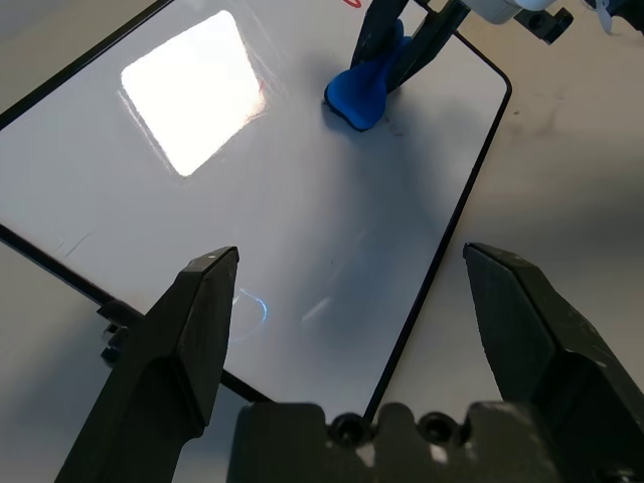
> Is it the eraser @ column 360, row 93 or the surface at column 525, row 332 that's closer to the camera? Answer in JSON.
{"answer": "surface at column 525, row 332"}
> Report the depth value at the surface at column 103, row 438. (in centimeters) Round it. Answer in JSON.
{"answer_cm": 6}
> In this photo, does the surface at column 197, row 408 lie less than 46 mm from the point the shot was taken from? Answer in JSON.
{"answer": false}
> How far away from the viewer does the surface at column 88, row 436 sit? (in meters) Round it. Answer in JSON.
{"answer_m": 0.06}
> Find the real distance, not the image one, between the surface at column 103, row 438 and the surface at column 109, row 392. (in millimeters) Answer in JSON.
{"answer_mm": 9}
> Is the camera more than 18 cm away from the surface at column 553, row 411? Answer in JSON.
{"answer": false}
